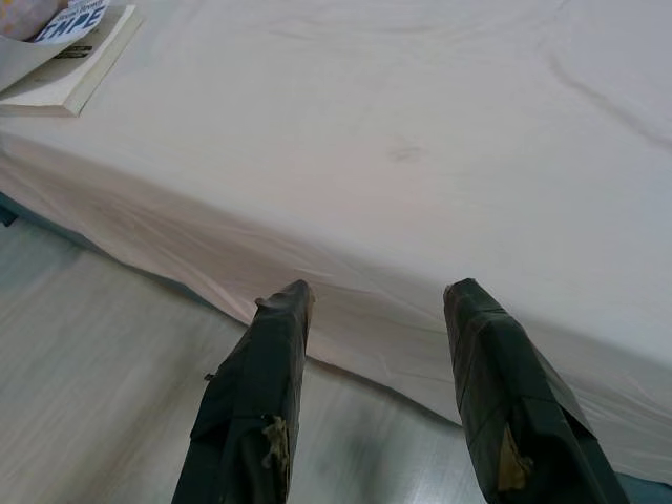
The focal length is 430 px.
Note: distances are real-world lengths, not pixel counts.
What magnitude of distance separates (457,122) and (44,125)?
1.545ft

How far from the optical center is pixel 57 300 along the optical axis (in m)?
0.92

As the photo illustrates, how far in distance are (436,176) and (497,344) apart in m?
0.28

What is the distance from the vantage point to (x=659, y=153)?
325 millimetres

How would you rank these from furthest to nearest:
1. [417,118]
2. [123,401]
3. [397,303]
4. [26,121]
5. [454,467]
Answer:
1. [123,401]
2. [454,467]
3. [26,121]
4. [417,118]
5. [397,303]

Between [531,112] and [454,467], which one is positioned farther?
[454,467]

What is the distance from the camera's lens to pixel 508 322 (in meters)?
0.08

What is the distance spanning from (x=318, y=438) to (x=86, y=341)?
524 millimetres

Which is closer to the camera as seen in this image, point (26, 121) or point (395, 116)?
point (395, 116)

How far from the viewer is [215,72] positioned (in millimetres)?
481

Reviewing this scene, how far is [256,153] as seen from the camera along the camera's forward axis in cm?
39.5

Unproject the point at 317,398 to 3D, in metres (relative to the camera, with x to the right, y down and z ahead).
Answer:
(-0.028, 0.254, 0.715)

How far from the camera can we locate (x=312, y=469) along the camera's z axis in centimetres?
65.6

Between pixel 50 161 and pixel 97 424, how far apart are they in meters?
0.53

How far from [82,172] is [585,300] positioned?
0.51 meters

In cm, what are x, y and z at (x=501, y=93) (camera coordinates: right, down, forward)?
(15.1, -13.8, 38.5)

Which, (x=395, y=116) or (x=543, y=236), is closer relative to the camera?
(x=543, y=236)

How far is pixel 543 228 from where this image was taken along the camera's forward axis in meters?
0.31

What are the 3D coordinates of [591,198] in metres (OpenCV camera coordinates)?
(0.189, -0.035, 0.313)

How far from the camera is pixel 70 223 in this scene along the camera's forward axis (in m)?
0.64

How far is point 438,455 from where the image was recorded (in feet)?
2.08

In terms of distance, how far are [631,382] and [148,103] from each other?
19.98 inches

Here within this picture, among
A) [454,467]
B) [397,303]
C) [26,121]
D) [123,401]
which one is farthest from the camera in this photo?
[123,401]
